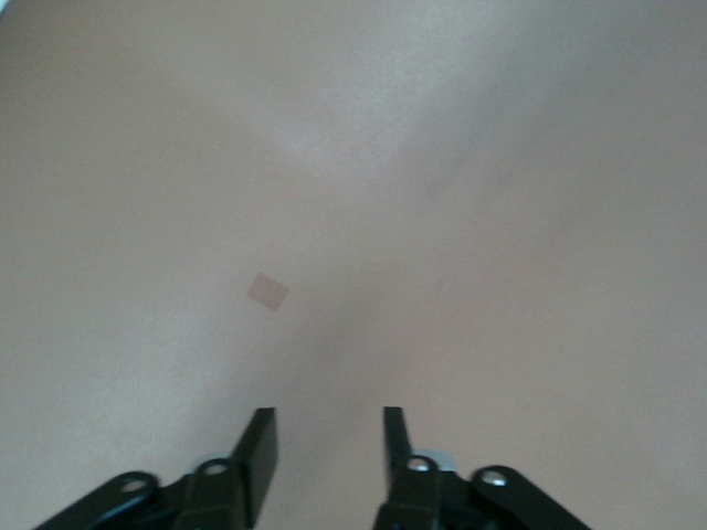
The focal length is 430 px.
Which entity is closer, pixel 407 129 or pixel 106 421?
pixel 407 129

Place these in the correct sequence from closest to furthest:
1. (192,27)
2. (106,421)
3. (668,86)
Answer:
(192,27) < (668,86) < (106,421)

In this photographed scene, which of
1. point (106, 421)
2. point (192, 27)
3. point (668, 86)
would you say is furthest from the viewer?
point (106, 421)

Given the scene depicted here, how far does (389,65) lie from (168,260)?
23.5cm

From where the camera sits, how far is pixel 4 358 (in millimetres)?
359

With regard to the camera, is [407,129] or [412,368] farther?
[412,368]

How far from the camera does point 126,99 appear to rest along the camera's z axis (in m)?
0.327

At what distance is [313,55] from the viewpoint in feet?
1.074

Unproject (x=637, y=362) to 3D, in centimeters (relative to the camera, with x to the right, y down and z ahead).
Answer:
(25.3, 8.4, 38.2)

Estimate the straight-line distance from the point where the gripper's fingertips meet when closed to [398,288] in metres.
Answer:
0.207

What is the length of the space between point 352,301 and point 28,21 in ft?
1.059

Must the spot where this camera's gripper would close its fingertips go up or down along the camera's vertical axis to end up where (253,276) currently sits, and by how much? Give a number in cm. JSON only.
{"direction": "up", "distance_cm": 5.7}

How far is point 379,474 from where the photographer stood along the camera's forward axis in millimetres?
389

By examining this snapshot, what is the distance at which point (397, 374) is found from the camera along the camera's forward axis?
1.227ft

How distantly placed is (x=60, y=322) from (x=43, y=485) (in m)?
0.152

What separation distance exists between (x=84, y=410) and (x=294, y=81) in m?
0.330

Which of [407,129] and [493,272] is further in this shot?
[493,272]

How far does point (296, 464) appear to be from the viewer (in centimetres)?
38.5

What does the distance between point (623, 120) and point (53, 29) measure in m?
0.447

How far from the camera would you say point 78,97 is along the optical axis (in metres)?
0.326

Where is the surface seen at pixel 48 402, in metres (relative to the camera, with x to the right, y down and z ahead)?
(-0.267, 0.115, 0.366)

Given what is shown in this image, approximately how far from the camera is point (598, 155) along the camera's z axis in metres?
0.348

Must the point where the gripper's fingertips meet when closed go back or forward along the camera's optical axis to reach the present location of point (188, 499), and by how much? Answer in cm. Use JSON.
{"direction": "back", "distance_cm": 6.1}

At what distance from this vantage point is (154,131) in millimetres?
332

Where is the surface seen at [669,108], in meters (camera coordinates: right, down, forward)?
(0.254, -0.131, 0.344)

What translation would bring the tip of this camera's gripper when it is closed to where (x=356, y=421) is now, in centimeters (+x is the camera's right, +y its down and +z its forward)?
(1.0, 7.2, 21.6)

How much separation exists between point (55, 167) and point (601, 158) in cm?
43.8
